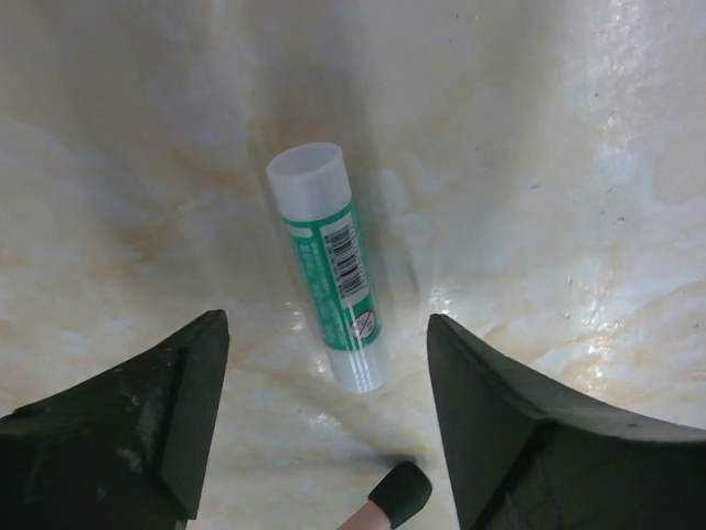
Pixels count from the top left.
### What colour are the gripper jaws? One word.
Black

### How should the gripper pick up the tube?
Close the jaws gently across its narrow middle so it doesn't roll or get crushed.

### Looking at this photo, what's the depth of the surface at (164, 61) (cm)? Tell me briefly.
The estimated depth of the surface at (164, 61) from the camera is 11 centimeters.

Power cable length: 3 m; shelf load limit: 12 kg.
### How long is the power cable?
The power cable is 3 m long.

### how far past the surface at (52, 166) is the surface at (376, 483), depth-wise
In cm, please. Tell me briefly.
The front-to-back separation from the surface at (52, 166) back to the surface at (376, 483) is 10 centimeters.

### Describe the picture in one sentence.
A glue stick with a green label and a white cap lies on a shiny marbled surface between two dark gripper jaws, with a black-tipped object near the bottom edge.

